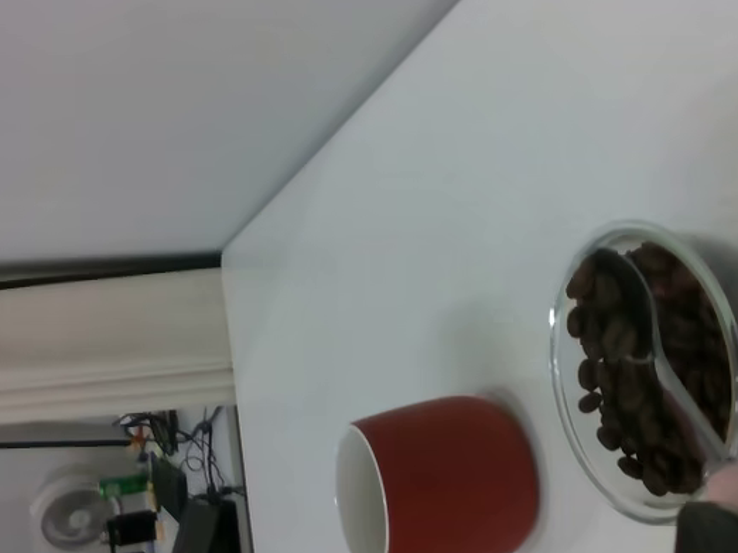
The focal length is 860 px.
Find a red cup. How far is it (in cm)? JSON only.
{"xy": [434, 477], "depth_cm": 42.1}
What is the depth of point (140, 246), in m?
1.040
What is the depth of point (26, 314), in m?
1.060
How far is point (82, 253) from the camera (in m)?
1.057
